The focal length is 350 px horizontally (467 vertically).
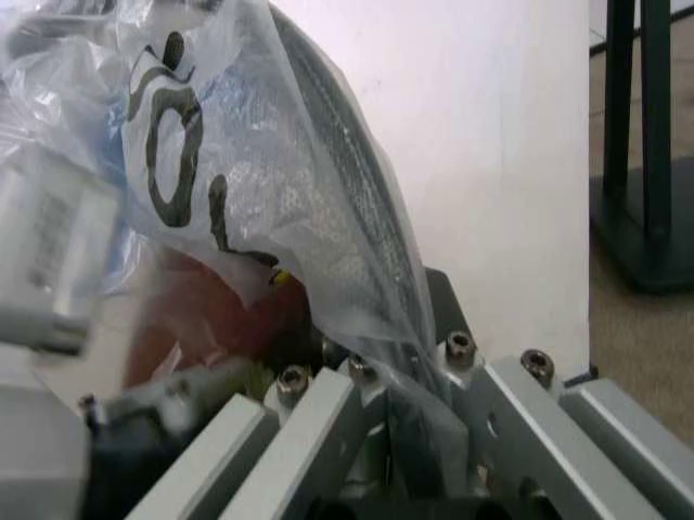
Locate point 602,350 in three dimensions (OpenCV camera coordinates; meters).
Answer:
(0.494, 0.125, 0.664)

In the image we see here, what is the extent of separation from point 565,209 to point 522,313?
12.8 centimetres

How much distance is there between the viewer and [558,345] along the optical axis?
55.6cm

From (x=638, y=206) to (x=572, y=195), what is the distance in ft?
1.677

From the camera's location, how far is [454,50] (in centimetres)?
41.6

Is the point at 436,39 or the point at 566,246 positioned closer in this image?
the point at 436,39

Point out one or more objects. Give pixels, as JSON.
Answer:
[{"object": "mesh wall", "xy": [347, 184]}]

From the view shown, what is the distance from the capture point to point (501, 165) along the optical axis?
1.514ft

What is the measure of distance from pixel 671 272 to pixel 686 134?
2.471 feet

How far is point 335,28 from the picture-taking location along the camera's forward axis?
0.395 meters

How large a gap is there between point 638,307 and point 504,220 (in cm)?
45.2

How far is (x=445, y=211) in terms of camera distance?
47.1 cm

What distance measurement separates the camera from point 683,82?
1.382m

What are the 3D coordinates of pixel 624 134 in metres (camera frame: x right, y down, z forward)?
(0.677, -0.233, 0.839)

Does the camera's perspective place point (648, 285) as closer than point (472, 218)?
No

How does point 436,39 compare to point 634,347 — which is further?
point 634,347

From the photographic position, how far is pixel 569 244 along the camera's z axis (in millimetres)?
506

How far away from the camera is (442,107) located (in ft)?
1.421
